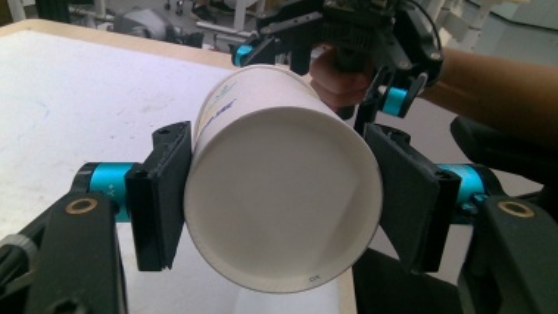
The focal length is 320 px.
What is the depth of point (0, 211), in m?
0.234
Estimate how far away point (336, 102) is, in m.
0.273
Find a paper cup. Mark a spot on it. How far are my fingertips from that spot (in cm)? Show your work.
Where the fingertips would meet: at (276, 163), depth ≈ 11.4 cm
Paper cup: at (284, 192), depth ≈ 8.8 cm
Ahead = object depth − fingertip depth = 8.8 − 11.4 = -2.6 cm
Right of the fingertips ≈ 0.0 cm
Down from the fingertips ≈ 0.6 cm
Total distance = √(ahead² + right² + down²) = √((-2.6)² + 0.0² + 0.6²) = 2.7 cm
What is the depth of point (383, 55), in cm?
20.2
